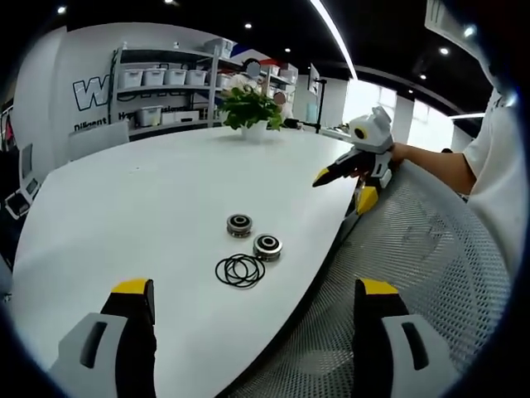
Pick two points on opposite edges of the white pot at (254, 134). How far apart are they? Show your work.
Real size ≈ 13.0 cm
Edges: (243, 137), (265, 129)
Size in the image = √((265 − 243)² + (137 − 129)²) = 23 px
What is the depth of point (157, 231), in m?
0.257
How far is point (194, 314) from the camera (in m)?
0.154
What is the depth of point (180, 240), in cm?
25.1
